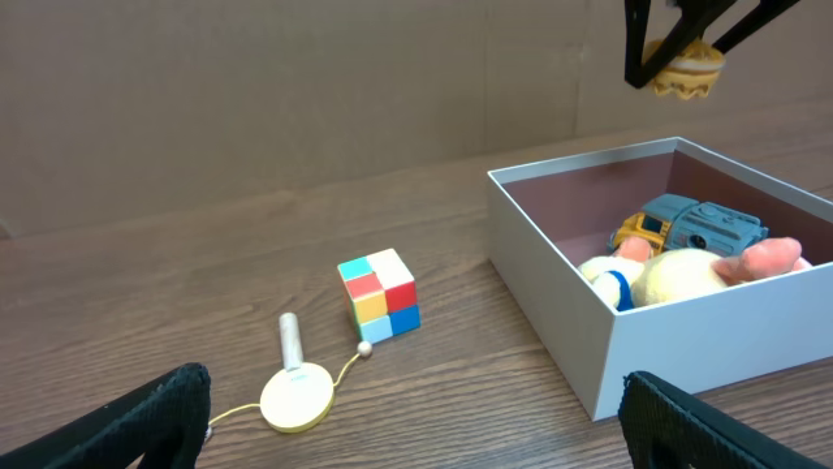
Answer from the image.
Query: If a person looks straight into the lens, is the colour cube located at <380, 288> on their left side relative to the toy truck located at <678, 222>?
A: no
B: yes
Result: A: no
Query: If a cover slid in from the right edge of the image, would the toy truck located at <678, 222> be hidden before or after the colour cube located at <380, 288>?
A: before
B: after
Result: A: before
